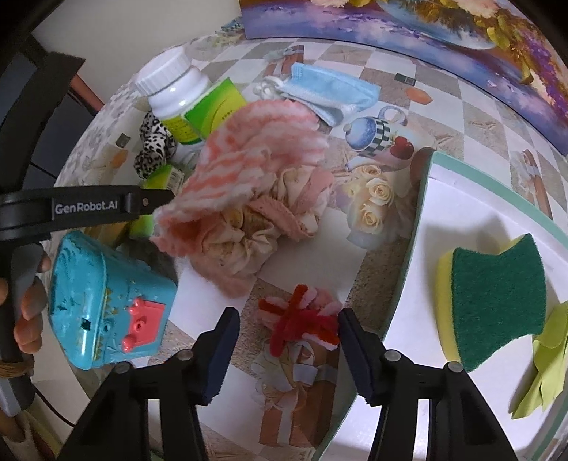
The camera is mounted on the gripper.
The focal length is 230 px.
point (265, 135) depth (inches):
6
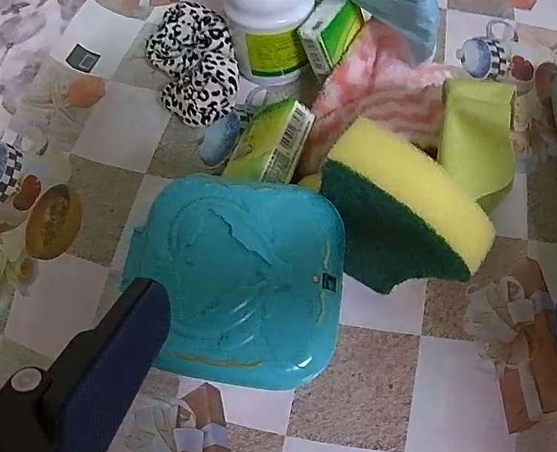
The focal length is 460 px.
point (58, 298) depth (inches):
11
